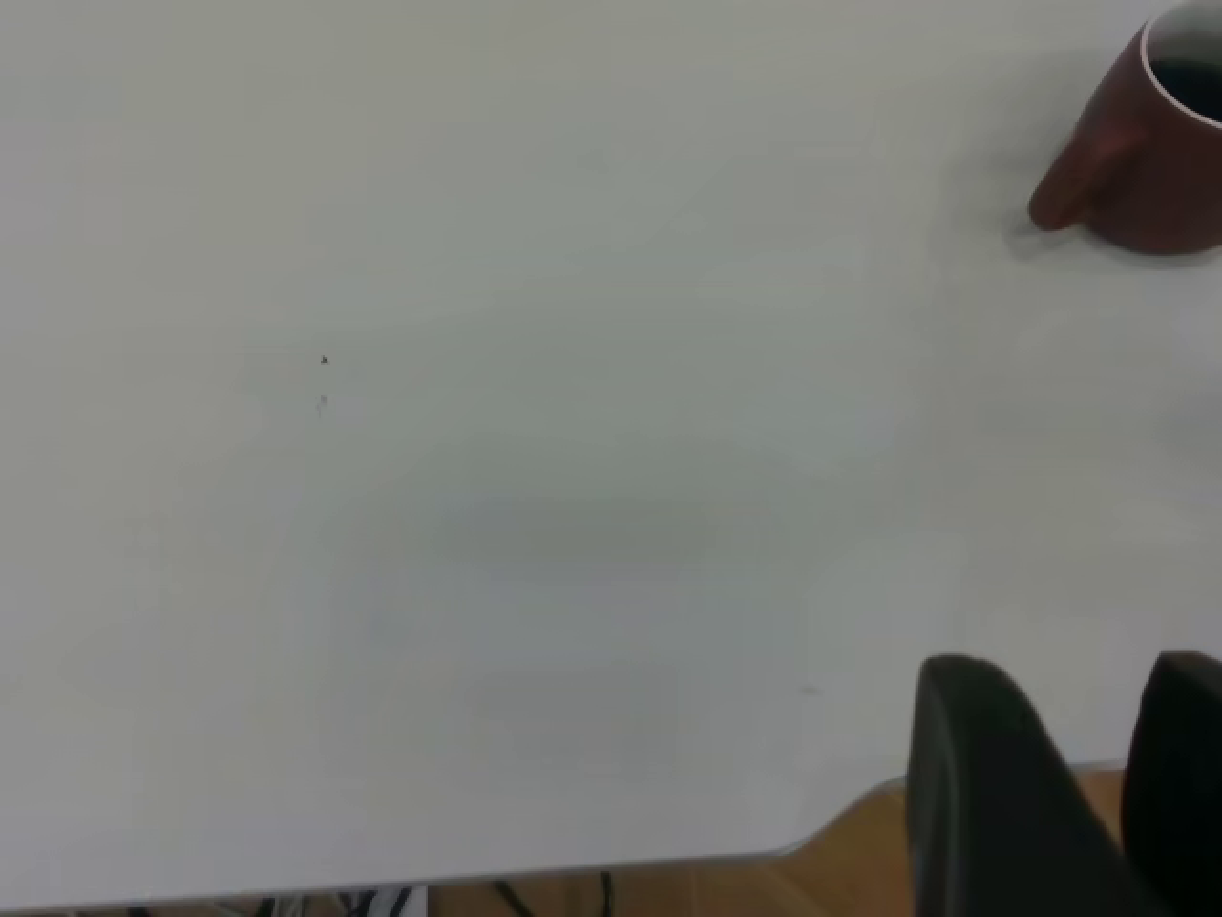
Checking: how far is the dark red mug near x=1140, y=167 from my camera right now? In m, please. About 0.521 metres
